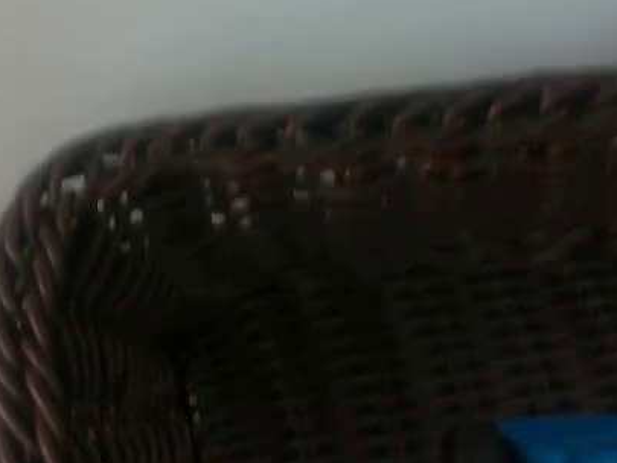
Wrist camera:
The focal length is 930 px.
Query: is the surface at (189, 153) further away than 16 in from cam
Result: No.
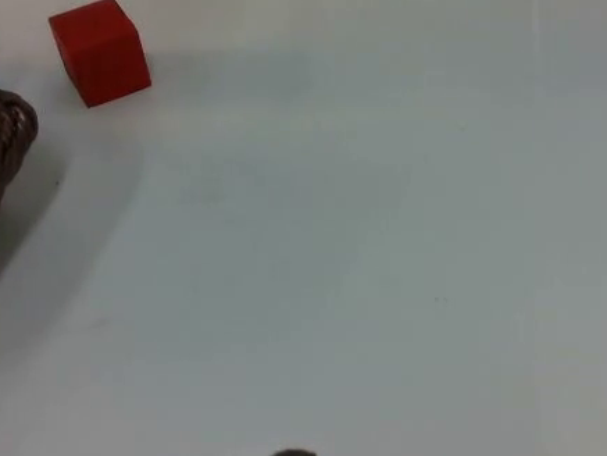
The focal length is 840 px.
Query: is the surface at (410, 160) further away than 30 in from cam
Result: No.
